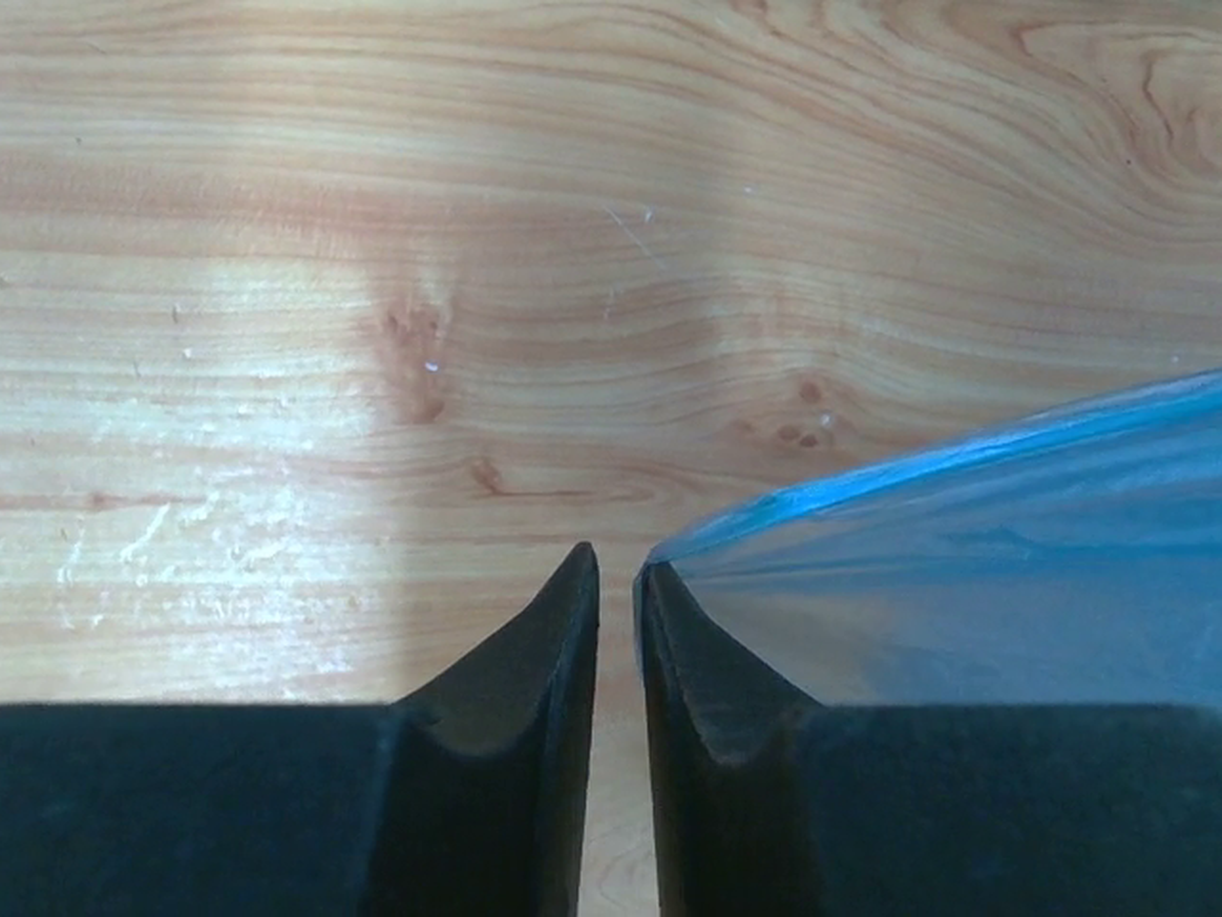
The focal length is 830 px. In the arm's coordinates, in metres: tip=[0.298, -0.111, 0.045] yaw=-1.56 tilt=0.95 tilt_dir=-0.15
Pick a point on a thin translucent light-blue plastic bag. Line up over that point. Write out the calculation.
Thin translucent light-blue plastic bag: pixel (1142, 549)
Going straight down, the gripper lands at: (581, 558)
Gap right in the image ≈ 0.149 m
Gap up in the image ≈ 0.004 m
Image right, in the arm's axes = (cos(yaw), sin(yaw)) = (cos(-1.56), sin(-1.56)) = (0.011, -1.000)
Image up, in the arm's axes = (-sin(yaw), cos(yaw)) = (1.000, 0.011)
Move = gap right · image right + gap up · image up = 0.149 · (0.011, -1.000) + 0.004 · (1.000, 0.011) = (0.006, -0.149) m
Target = tip + move = (0.298, -0.111) + (0.006, -0.149) = (0.304, -0.260) m
Distance to move = √(0.006² + (-0.149)²) = 0.149 m
Already lined up (within 0.02 m)? 0.149 ≥ 0.02, so no
